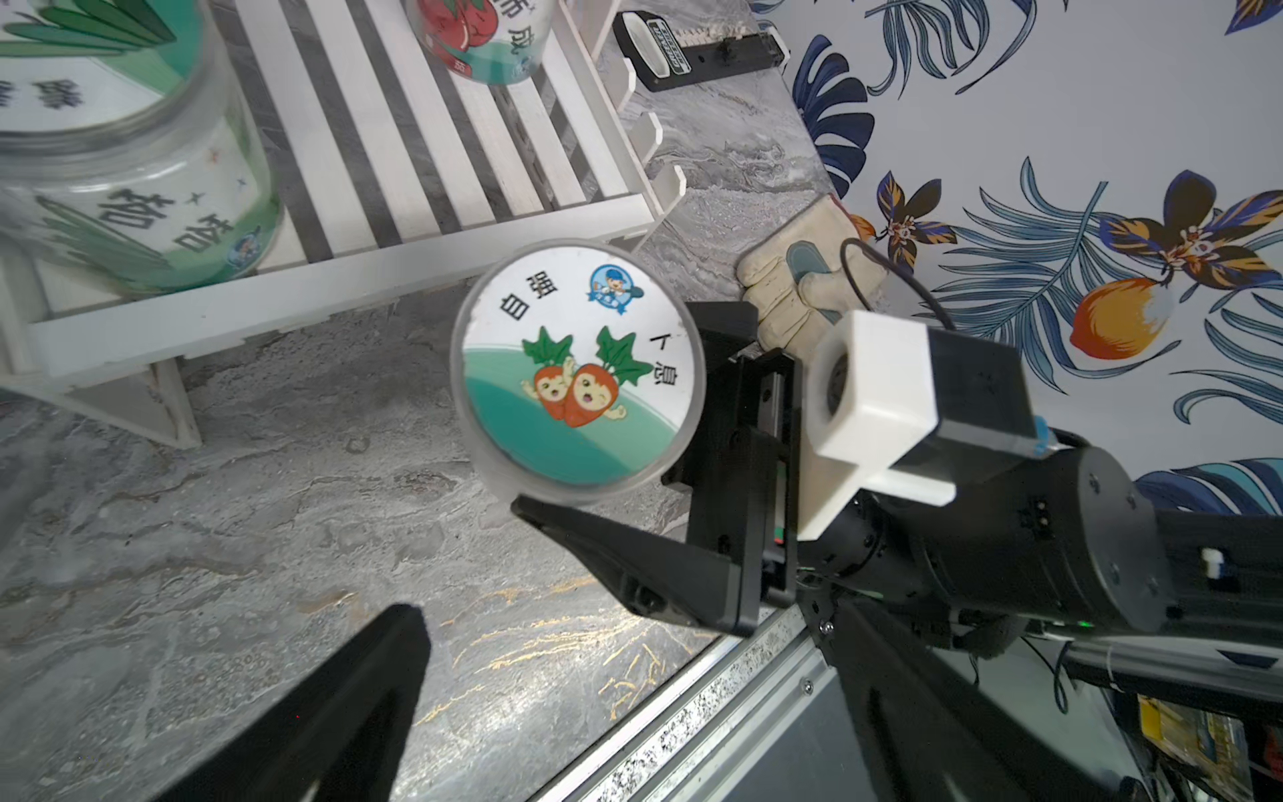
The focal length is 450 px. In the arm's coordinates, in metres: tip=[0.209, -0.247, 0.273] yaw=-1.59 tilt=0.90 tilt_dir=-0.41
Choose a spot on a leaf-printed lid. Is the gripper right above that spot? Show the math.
Leaf-printed lid: pixel (577, 360)
Where the gripper would land: (473, 572)
Error right in the picture ≈ -0.003 m
Error up in the picture ≈ 0.070 m
Picture right, in the arm's axes = (cos(yaw), sin(yaw)) = (cos(-1.59), sin(-1.59)) = (-0.019, -1.000)
Picture up, in the arm's axes = (-sin(yaw), cos(yaw)) = (1.000, -0.019)
Move = error right * picture right + error up * picture up = -0.003 * (-0.019, -1.000) + 0.070 * (1.000, -0.019) = (0.070, 0.002) m
Goal = tip + move = (0.209, -0.247) + (0.070, 0.002) = (0.279, -0.245) m
Distance to move = sqrt(0.070^2 + 0.002^2) = 0.070 m
Lined up (within 0.02 m)? 0.070 >= 0.02, so no
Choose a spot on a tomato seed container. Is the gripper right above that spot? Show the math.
Tomato seed container: pixel (488, 37)
Where the gripper would land: (473, 572)
Error right in the picture ≈ -0.043 m, after correcting for the viewing angle (in raw pixels, the point is right of the landing spot)
Error up in the picture ≈ 0.268 m
Picture right, in the arm's axes = (cos(yaw), sin(yaw)) = (cos(-1.59), sin(-1.59)) = (-0.019, -1.000)
Picture up, in the arm's axes = (-sin(yaw), cos(yaw)) = (1.000, -0.019)
Move = error right * picture right + error up * picture up = -0.043 * (-0.019, -1.000) + 0.268 * (1.000, -0.019) = (0.269, 0.038) m
Goal = tip + move = (0.209, -0.247) + (0.269, 0.038) = (0.478, -0.209) m
Distance to move = sqrt(0.269^2 + 0.038^2) = 0.272 m
Lined up (within 0.02 m)? 0.272 >= 0.02, so no
